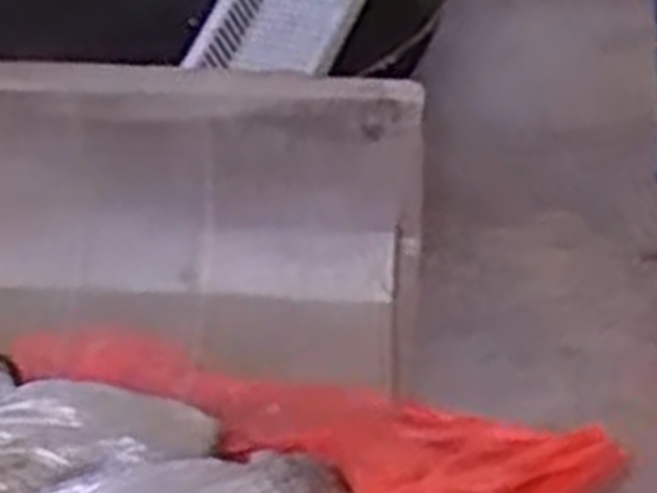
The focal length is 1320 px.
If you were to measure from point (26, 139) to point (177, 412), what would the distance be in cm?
19.1

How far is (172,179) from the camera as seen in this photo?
0.758m

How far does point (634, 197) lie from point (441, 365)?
0.201 meters

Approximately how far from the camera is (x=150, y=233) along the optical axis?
2.469ft

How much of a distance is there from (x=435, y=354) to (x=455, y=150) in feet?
0.636

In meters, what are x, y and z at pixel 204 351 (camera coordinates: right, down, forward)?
(-0.069, 0.059, 0.747)

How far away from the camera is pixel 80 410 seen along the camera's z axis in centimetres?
65.3

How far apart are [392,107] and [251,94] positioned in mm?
82

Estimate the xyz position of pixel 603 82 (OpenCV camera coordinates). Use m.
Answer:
(0.206, -0.122, 0.981)

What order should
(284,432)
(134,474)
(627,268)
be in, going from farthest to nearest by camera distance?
(627,268) > (284,432) > (134,474)

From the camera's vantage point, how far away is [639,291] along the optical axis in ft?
2.586

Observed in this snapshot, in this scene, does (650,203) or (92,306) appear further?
(650,203)

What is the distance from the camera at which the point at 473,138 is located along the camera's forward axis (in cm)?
90.2

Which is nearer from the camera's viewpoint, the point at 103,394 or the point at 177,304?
the point at 103,394

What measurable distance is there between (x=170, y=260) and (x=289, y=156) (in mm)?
90

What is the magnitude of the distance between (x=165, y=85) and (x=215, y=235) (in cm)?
8.9

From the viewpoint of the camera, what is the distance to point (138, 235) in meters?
0.753

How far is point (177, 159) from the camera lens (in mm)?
759

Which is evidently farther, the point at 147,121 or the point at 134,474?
the point at 147,121

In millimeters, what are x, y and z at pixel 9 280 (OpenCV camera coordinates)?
(-176, 20, 745)

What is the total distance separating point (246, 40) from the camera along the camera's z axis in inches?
36.51

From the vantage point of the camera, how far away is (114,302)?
753 mm

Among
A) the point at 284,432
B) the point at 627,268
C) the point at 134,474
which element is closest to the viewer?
the point at 134,474
